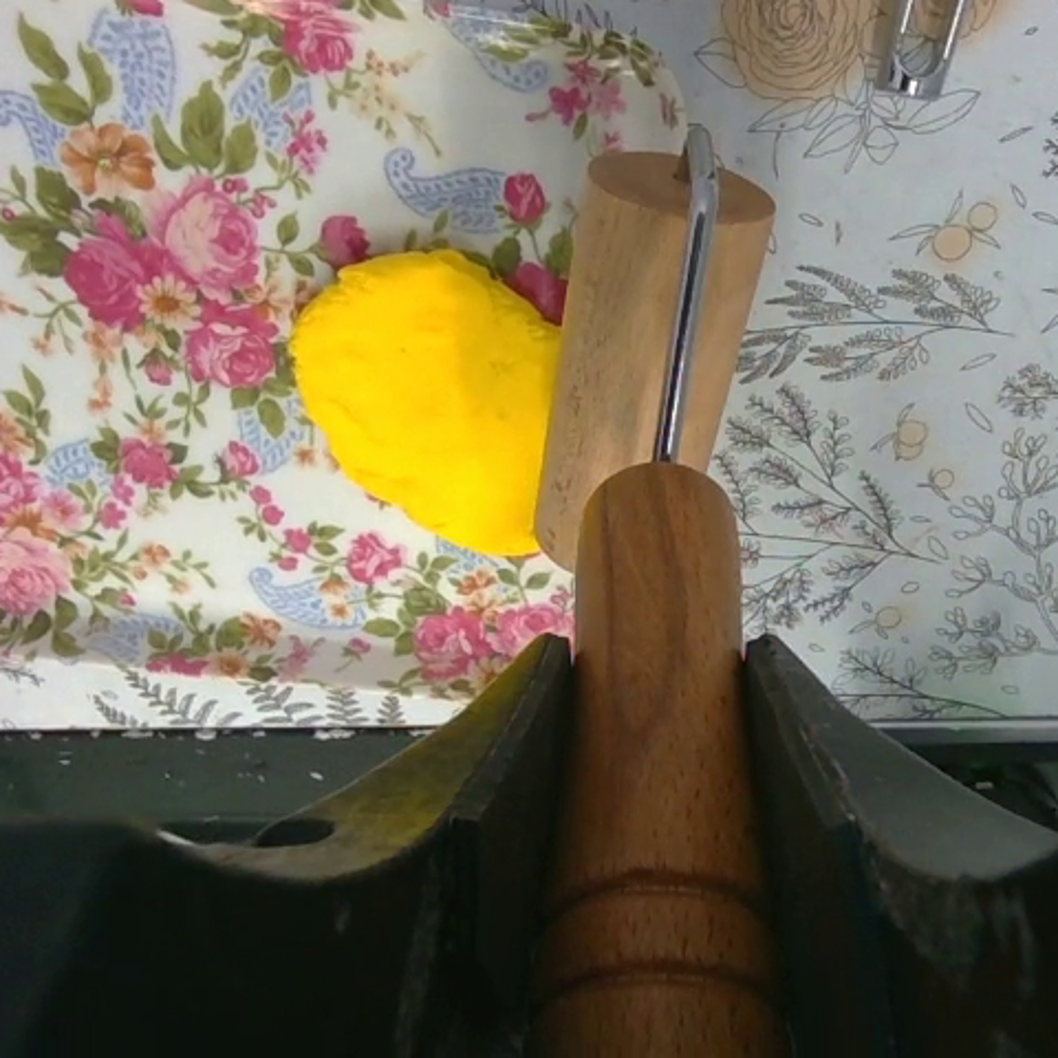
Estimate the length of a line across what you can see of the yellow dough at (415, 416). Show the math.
Real size ≈ 7.9 cm
Endpoints: (405, 511), (434, 253)
Size in the image = √((434 − 405)² + (511 − 253)²) = 260 px
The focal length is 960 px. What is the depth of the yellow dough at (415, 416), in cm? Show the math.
Distance = focal length × real size ÷ size in the image = 960 × 7.9 ÷ 260 = 29.2 cm
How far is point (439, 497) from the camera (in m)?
0.29
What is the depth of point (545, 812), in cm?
12.2
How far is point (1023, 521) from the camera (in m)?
0.32
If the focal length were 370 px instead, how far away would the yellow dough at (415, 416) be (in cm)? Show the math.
Distance = focal length × real size ÷ size in the image = 370 × 7.9 ÷ 260 = 11.2 cm
